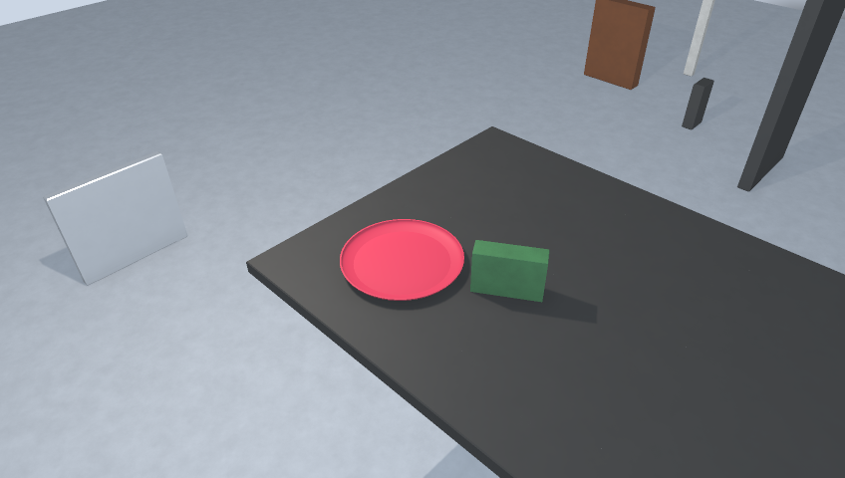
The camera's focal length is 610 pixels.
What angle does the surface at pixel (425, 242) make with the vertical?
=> 90°
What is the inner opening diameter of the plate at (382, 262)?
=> 23.1 cm
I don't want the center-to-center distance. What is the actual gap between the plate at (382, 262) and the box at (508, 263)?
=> 2.3 cm
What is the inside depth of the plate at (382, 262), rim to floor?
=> 1.3 cm
